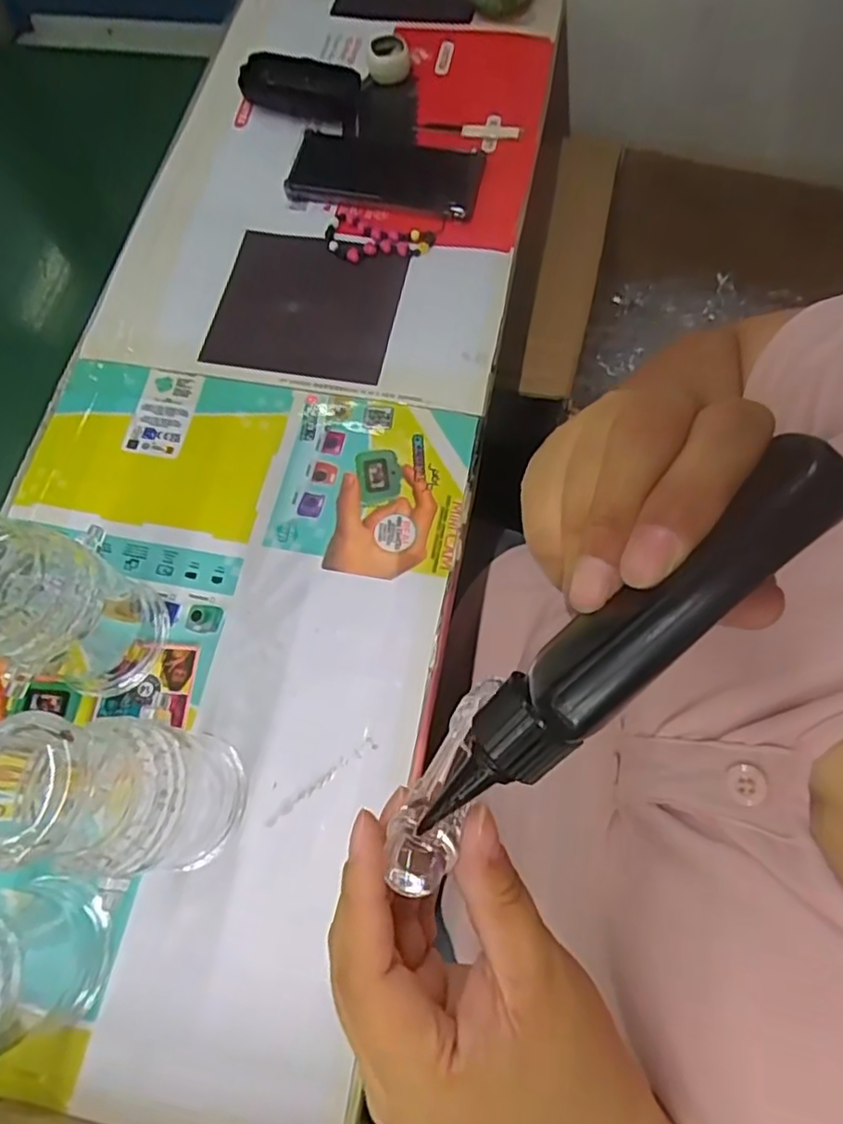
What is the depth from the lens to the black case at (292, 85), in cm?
59.6
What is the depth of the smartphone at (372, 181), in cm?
56.9
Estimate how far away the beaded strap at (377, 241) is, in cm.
54.5
